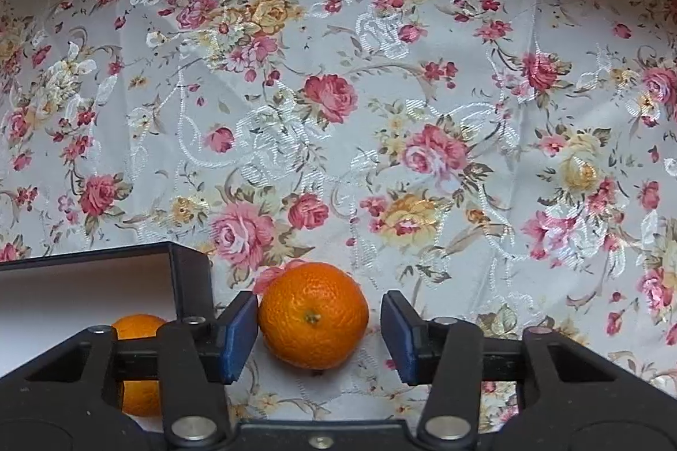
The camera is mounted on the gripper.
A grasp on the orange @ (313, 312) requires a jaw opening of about 4 cm.
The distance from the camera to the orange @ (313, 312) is 15 cm.
